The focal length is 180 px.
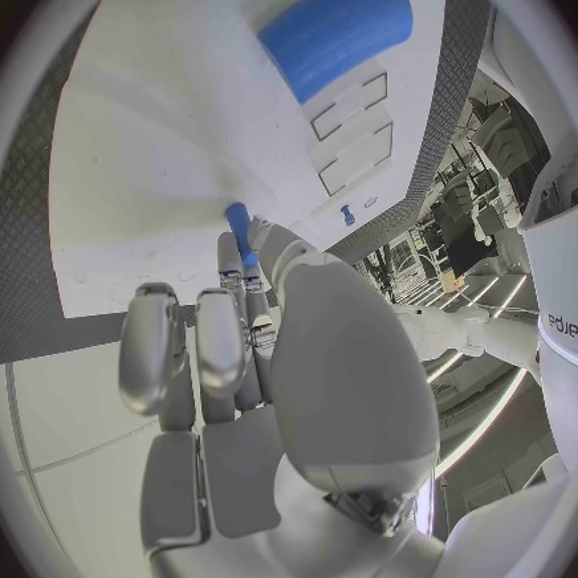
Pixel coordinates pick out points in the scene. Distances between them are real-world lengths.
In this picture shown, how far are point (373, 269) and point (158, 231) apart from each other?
0.843 metres

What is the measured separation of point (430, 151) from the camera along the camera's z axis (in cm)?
18.0

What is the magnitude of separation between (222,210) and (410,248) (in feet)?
8.994

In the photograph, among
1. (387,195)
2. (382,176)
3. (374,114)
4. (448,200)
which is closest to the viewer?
(374,114)

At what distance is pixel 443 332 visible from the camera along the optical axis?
1.127 ft

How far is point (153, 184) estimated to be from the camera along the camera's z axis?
0.087m

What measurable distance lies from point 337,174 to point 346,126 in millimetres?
37

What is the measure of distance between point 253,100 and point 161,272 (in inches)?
6.21

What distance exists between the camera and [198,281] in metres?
0.223

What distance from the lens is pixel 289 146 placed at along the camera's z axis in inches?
4.56

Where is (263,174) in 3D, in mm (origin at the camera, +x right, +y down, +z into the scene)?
(-20, -72, 130)

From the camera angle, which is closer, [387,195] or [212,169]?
[212,169]

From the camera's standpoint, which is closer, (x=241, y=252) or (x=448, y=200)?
(x=241, y=252)

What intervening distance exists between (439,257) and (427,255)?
0.786 ft

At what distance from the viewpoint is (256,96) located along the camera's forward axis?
76 millimetres

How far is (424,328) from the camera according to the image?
1.131 ft

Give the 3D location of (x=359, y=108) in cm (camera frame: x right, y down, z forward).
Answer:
(4.5, -9.5, 9.0)

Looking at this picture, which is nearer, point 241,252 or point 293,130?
point 293,130

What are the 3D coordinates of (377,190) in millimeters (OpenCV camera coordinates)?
(120, -110, 217)

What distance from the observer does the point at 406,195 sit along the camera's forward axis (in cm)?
28.8

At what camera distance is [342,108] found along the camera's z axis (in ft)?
0.308

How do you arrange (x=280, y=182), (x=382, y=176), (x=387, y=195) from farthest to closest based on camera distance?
1. (x=387, y=195)
2. (x=382, y=176)
3. (x=280, y=182)
